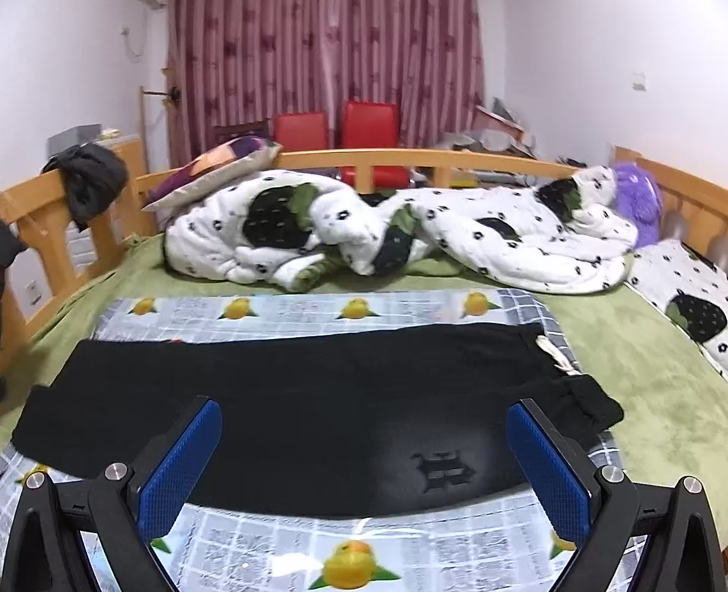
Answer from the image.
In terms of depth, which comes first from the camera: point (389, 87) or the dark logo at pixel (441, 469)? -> The dark logo at pixel (441, 469)
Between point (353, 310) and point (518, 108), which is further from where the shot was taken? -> Point (518, 108)
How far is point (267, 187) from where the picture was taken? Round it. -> Around 30 inches
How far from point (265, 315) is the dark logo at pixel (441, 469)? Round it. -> Around 18 inches
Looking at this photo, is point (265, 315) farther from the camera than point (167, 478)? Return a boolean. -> True
